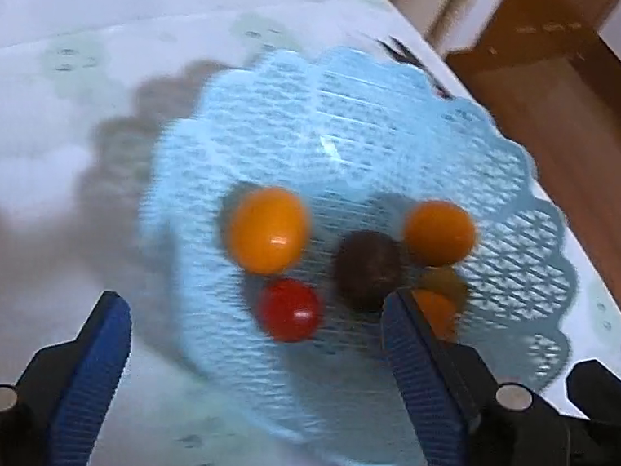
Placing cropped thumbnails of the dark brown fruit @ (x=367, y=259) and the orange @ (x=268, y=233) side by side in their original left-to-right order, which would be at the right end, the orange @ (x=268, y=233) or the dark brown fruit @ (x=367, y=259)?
the dark brown fruit
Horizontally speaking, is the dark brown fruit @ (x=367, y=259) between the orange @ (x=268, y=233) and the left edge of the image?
no
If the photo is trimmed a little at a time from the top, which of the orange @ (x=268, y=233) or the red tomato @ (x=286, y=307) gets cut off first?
the orange
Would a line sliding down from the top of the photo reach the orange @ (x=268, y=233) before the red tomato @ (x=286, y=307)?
yes
